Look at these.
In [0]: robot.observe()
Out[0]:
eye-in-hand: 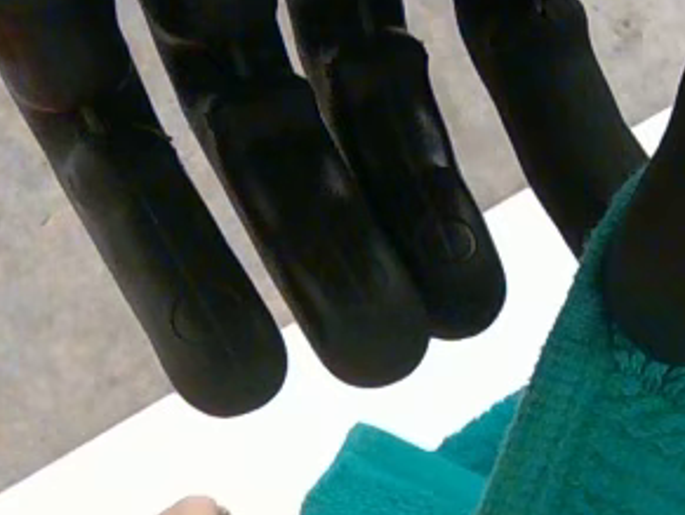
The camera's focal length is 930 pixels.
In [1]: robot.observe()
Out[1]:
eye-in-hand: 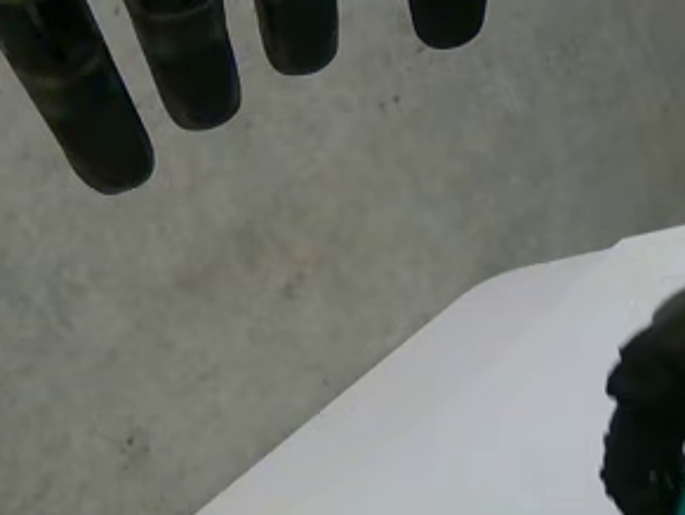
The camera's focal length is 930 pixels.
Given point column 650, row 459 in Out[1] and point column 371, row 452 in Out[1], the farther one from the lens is point column 371, row 452 in Out[1].
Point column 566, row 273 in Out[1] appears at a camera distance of 85.4 cm.
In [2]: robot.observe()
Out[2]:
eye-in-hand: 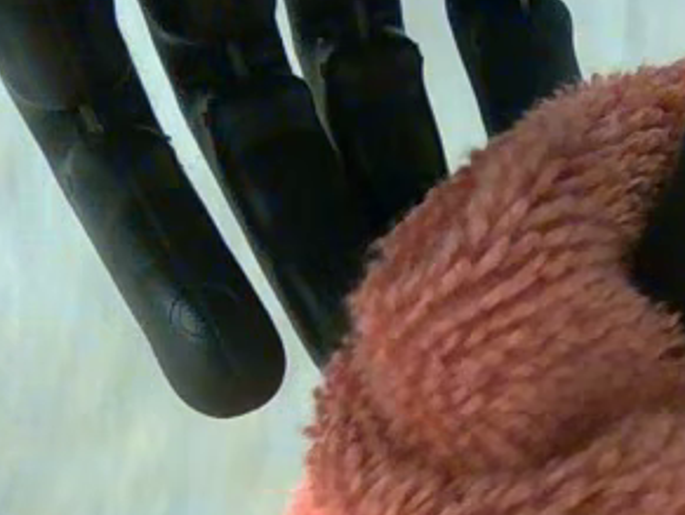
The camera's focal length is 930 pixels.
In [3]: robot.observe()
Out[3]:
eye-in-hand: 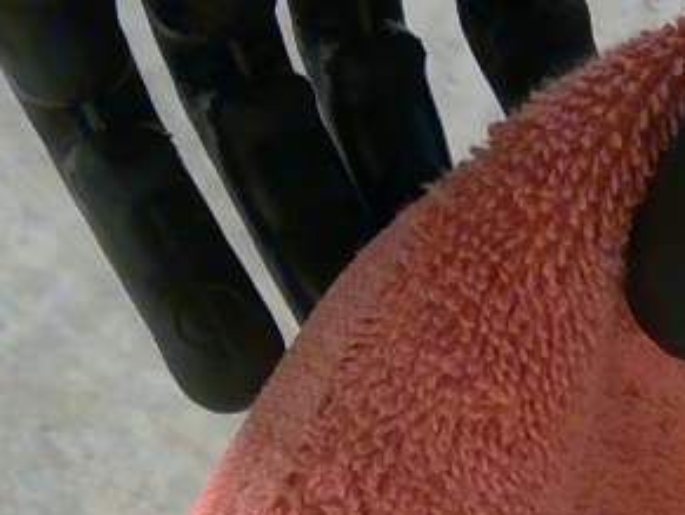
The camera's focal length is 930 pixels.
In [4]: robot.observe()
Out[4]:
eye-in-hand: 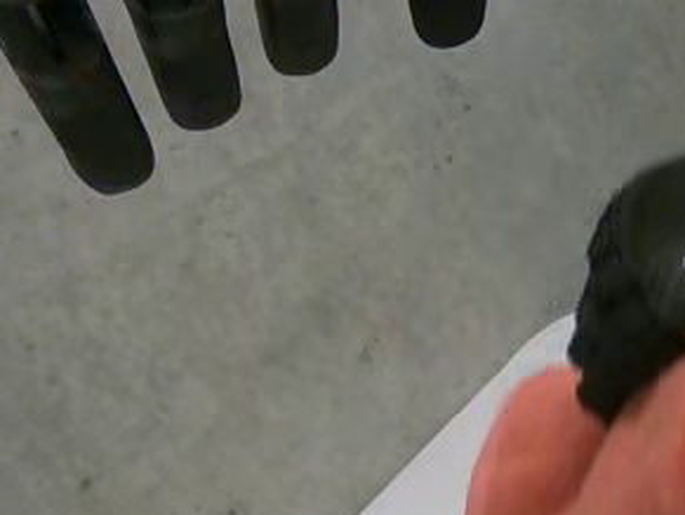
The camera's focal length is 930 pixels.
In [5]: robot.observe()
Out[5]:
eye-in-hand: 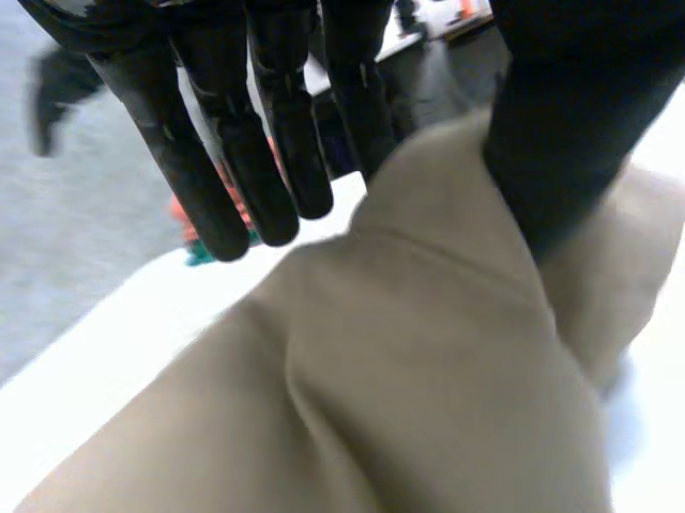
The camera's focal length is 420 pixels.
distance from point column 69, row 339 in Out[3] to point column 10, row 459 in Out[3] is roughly 8.2 cm
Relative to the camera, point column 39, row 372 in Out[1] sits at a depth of 68.8 cm.
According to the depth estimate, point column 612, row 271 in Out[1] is 78.9 cm from the camera.
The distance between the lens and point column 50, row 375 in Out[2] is 60.4 cm.
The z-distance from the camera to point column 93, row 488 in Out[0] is 60.8 cm.
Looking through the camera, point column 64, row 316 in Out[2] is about 60.5 cm away.
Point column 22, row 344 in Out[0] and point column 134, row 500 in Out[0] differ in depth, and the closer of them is point column 134, row 500 in Out[0].
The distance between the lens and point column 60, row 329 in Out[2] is 60.4 cm.
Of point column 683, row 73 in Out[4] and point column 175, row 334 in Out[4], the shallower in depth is point column 175, row 334 in Out[4].
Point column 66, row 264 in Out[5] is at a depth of 62.3 cm.
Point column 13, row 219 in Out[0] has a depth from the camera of 67.1 cm.
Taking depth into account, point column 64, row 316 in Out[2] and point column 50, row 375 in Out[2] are 3.8 cm apart.
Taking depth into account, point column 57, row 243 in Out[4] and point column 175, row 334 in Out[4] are 11.0 cm apart.
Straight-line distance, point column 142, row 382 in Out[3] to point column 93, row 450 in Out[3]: 5.3 cm.
